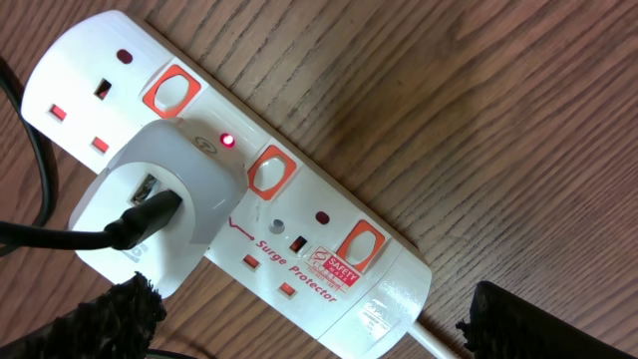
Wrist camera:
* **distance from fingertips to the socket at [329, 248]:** 5.5 cm.
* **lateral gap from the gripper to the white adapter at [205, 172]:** 3.8 cm left.
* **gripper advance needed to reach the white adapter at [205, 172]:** 3.0 cm.
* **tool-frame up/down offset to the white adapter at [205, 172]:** 2.7 cm up.
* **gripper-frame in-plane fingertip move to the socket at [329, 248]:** 0.6 cm right and 2.1 cm down.
